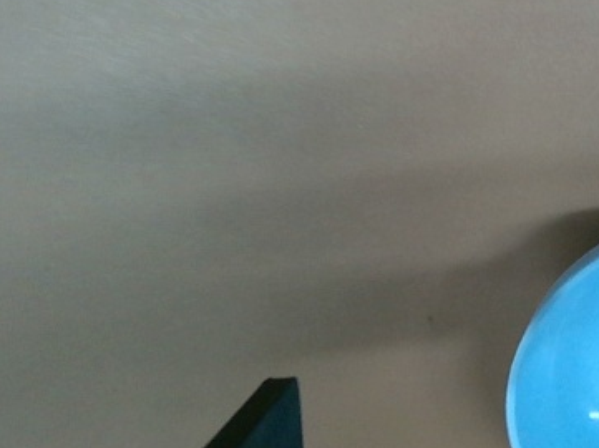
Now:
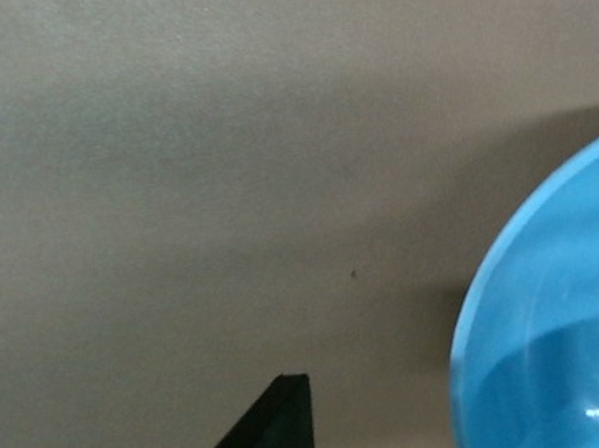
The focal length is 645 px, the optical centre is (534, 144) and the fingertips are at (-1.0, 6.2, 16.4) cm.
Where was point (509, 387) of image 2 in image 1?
[543, 396]
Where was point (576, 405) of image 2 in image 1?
[583, 410]
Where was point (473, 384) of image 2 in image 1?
[520, 396]
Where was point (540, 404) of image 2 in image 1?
[561, 408]
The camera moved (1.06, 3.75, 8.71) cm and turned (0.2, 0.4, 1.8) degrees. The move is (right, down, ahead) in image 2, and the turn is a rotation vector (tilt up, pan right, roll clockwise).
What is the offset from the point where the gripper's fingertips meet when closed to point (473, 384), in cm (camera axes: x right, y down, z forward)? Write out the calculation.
In image 1: (520, 396)
Lens distortion: small
Corrected for the turn = (520, 396) rotated by (-0.2, -0.4, -1.8) degrees = (523, 399)
Shift in x = 523 - 473 = 50 px
Pixels from centre = 523 - 534 = -11 px
Depth = (focal length * move right - pixels from centre * move ahead) / shift = (645 * 1.06 - (-11) * 8.71) / 50 = (683.7 - (-95.81)) / 50 = 779.51 / 50 = 15.6 cm
Right of the camera = (x - centre x) * depth / focal length = (473 - 534) * 15.6 / 645 = -1.5 cm
Down from the camera = (y - centre y) * depth / focal length = (384 - 144) * 15.6 / 645 = 5.8 cm
From the fingertips = (right, down, depth) - fingertips = (-1.5, 5.8, 15.6) - (-1.0, 6.2, 16.4) = (-0.5, -0.4, -0.8) cm
Between the fingers? yes
